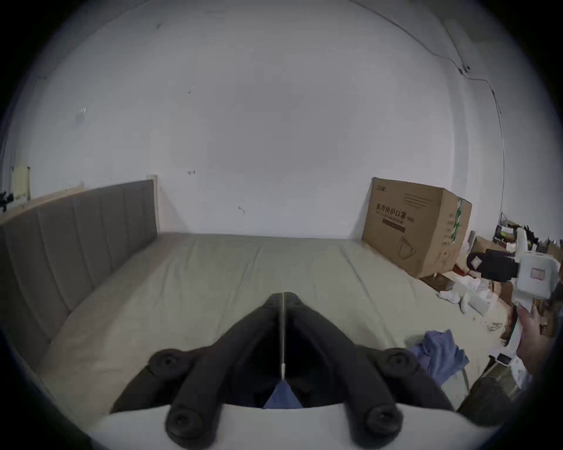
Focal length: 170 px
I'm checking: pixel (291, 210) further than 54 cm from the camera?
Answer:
yes
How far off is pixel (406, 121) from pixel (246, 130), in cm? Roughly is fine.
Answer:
134 cm
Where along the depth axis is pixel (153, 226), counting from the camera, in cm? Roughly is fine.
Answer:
84 cm
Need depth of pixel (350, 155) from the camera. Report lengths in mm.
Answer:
1023 mm
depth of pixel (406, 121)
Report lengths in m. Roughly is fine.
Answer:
0.98 m
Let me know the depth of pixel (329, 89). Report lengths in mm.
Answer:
851 mm
